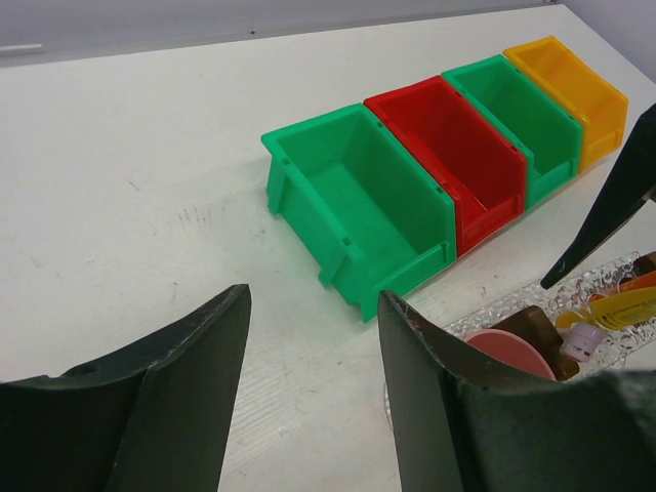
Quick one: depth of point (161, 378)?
About 2.9 inches from the camera.
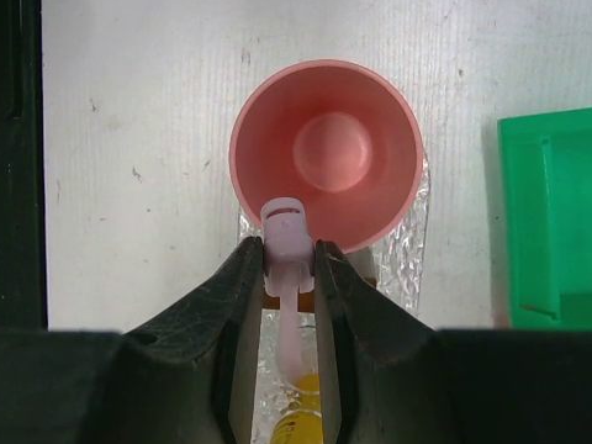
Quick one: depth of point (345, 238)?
About 8.4 inches from the camera.
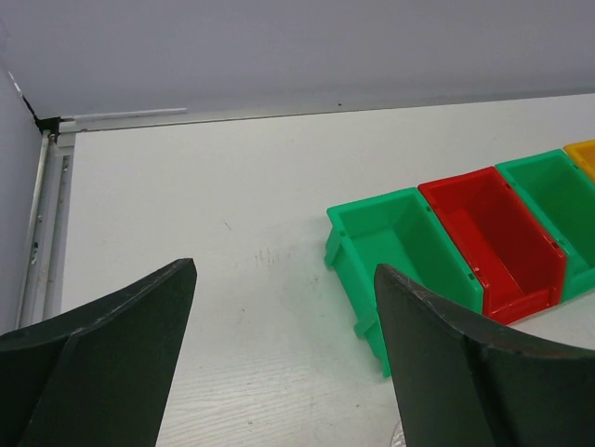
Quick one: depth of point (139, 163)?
About 20.0 inches from the camera.
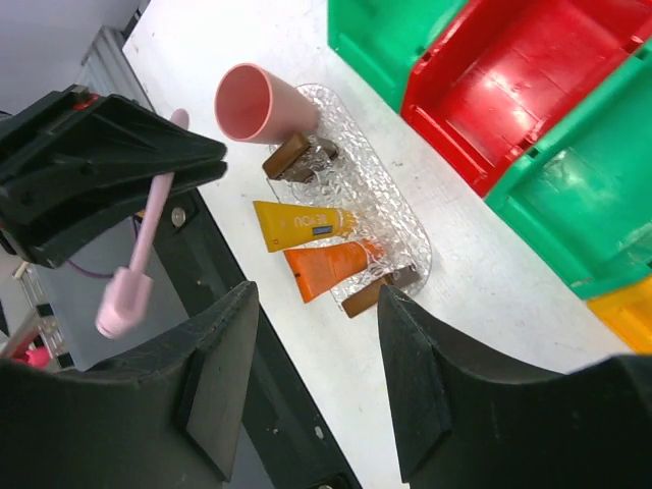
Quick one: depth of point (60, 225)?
About 9.0 inches from the camera.
